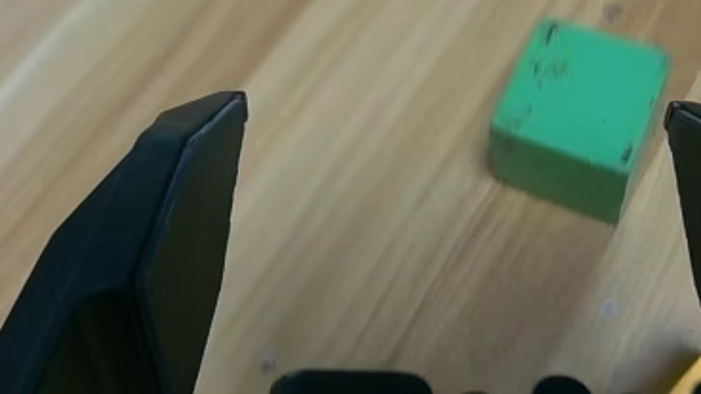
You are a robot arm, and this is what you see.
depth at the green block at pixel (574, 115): 8.0in.
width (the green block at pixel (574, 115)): 1.6in.
